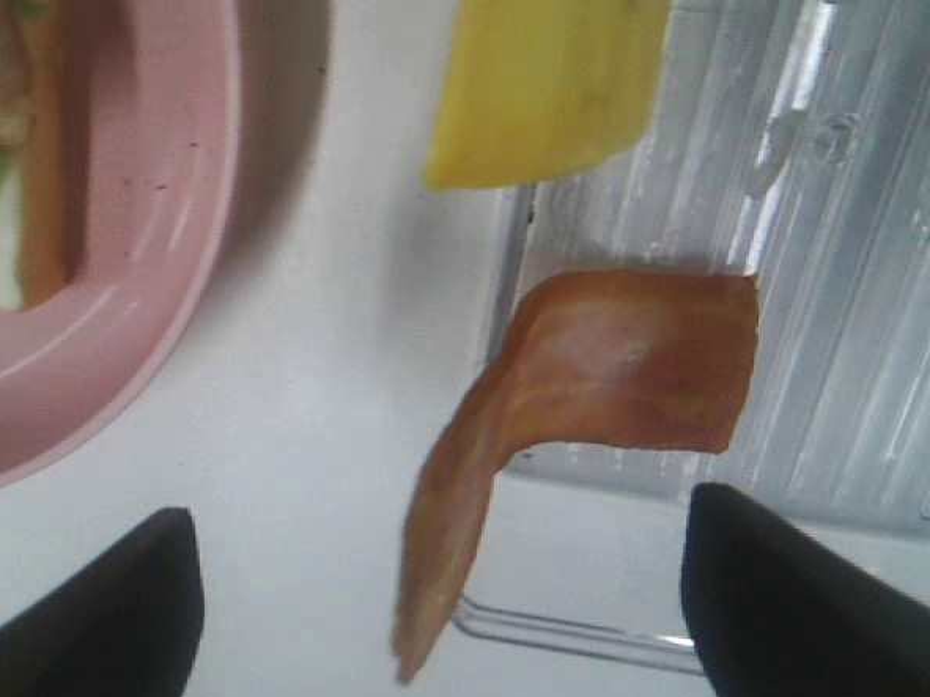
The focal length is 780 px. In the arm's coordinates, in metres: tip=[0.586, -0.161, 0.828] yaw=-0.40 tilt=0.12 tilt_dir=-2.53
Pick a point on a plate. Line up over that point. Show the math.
Plate: pixel (22, 386)
Where the gripper would land: (427, 553)
Error right in the image ≈ -0.104 m
Error up in the image ≈ -0.017 m (measured in the arm's xy plane; from this camera angle, the point appears above the landing spot)
Image right, in the arm's axes = (cos(yaw), sin(yaw)) = (cos(-0.40), sin(-0.40)) = (0.921, -0.389)
Image up, in the arm's axes = (-sin(yaw), cos(yaw)) = (0.389, 0.921)
Move = error right * image right + error up * image up = -0.104 * (0.921, -0.389) + (-0.017) * (0.389, 0.921) = (-0.102, 0.025) m
New position = tip + move = (0.586, -0.161) + (-0.102, 0.025) = (0.484, -0.136) m
Distance to move = sqrt((-0.102)^2 + 0.025^2) = 0.105 m
Lined up already (within 0.02 m)? 0.105 >= 0.02, so no
